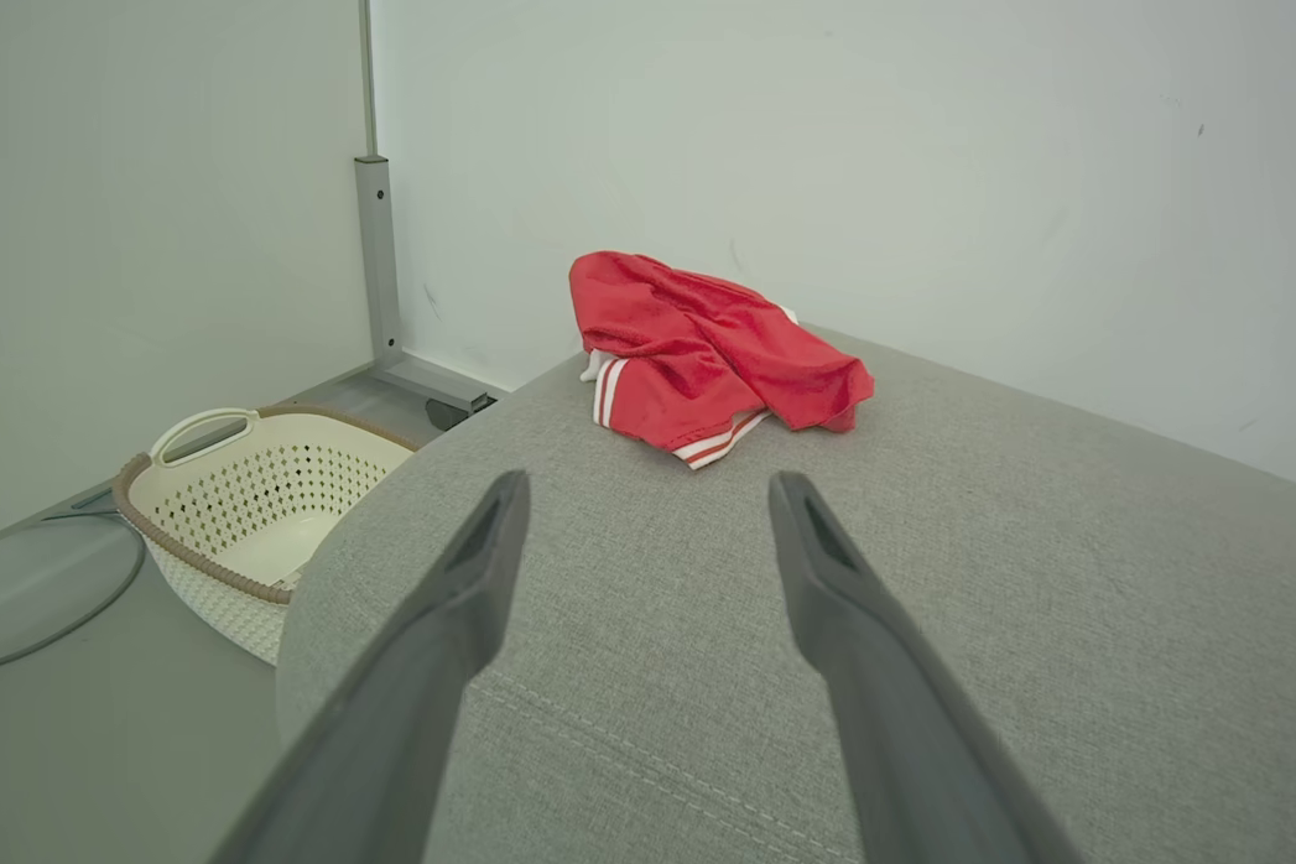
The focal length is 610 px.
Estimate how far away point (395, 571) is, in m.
0.292
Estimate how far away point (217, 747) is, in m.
0.506
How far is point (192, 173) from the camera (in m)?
0.622
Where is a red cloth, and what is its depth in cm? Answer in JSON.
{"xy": [706, 363], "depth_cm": 35.1}
